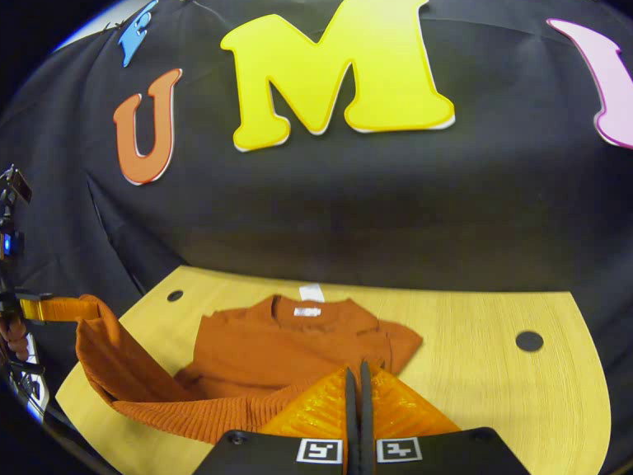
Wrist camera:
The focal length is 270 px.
Q: For point 172,207 and point 504,373, which is farther from the camera?
A: point 172,207
Q: Please estimate how far point 161,109 lies from point 439,350. Answer in inches. Digits only.
A: 31.1
Q: How far does the camera sit from point 234,153, in inches? Digits only.
A: 17.8
Q: What's nearer the camera in this picture, point 337,156 or point 161,109?
A: point 337,156
